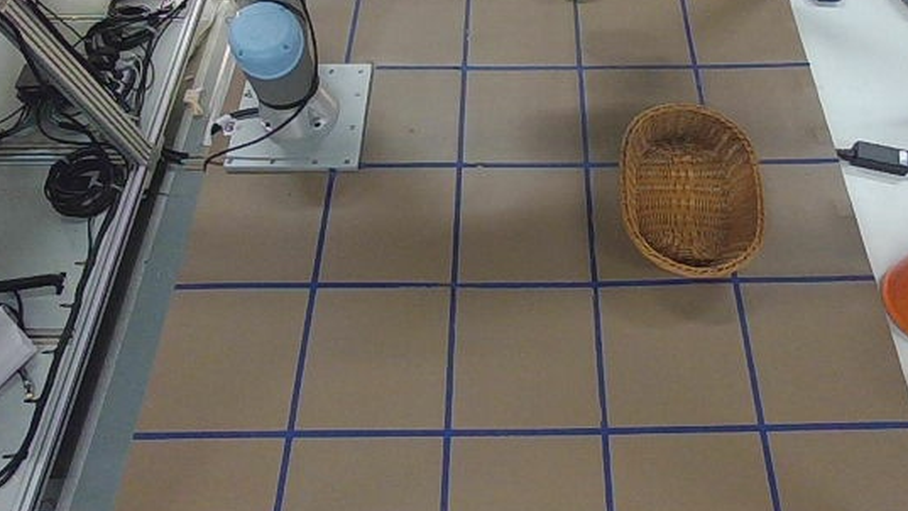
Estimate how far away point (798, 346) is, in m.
1.005
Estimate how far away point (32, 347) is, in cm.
164.1
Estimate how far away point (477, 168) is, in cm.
117.8
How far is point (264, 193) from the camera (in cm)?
115.1
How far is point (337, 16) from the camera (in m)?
1.373
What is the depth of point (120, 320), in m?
1.869
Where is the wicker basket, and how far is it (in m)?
(692, 188), 1.128 m
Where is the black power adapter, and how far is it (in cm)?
(888, 159), 125.3 cm
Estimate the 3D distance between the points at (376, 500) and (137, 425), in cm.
38.5
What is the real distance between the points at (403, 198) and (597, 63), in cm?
49.3
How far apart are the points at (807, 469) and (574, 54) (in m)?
0.862
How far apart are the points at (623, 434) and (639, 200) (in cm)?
39.7
